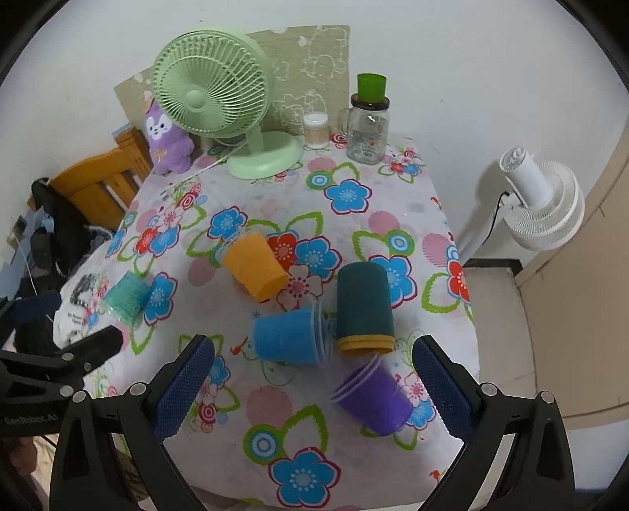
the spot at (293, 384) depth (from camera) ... 0.273 m
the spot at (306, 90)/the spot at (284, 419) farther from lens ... the spot at (306, 90)
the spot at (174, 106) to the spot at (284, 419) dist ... 0.490 m
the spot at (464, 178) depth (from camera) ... 0.613 m
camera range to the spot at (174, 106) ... 0.283 m
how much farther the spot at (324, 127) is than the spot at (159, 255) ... 0.067 m
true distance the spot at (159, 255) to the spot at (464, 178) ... 0.837 m
